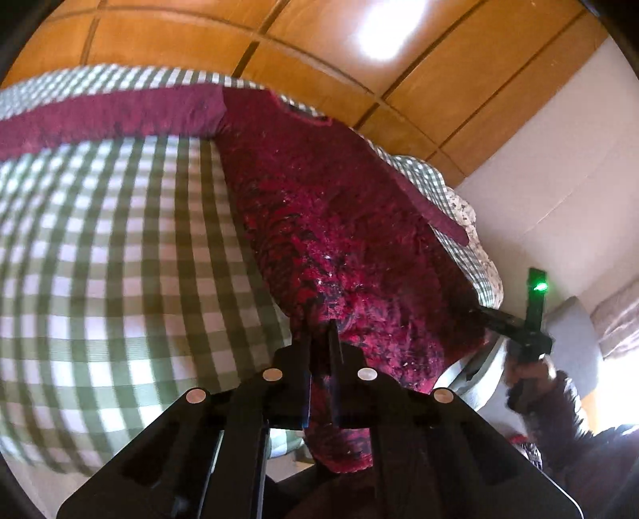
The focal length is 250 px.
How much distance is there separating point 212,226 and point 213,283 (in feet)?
0.169

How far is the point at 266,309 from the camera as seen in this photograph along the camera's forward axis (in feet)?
0.578

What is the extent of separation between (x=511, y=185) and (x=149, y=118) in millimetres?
1301

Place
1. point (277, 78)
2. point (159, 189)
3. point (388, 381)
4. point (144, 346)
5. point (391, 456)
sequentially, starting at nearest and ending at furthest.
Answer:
1. point (391, 456)
2. point (388, 381)
3. point (144, 346)
4. point (159, 189)
5. point (277, 78)

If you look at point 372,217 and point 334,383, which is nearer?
point 334,383

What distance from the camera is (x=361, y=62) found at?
0.426m

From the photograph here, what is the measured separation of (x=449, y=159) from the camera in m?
0.864

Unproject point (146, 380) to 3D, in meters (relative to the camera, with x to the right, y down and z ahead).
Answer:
(-0.097, 0.065, 0.104)

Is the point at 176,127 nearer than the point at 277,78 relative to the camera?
Yes

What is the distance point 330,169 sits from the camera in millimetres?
288

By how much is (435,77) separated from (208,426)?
31.87 inches

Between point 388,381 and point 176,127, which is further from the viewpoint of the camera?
point 176,127

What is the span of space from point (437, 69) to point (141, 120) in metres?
0.708

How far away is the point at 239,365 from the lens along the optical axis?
142 millimetres

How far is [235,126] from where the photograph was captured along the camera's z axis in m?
0.250

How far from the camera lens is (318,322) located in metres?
0.121

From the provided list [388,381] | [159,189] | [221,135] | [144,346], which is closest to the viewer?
[388,381]

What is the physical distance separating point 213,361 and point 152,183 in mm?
159

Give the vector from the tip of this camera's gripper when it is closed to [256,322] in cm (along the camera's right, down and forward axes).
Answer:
(-4.3, 0.5, 3.6)

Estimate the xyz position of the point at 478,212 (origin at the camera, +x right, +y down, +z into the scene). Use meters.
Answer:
(0.788, -0.259, 1.006)

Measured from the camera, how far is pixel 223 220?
198mm

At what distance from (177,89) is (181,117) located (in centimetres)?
5.8

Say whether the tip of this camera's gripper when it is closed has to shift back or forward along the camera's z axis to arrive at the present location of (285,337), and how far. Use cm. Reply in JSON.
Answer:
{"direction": "forward", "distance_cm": 4.2}

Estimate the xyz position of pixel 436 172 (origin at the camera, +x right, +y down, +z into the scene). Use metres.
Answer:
(0.397, -0.311, 0.718)

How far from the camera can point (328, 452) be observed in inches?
3.89

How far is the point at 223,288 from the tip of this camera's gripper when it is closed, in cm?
7.7

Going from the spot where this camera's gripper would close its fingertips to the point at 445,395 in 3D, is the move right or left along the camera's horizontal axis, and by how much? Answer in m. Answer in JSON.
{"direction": "right", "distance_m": 0.040}
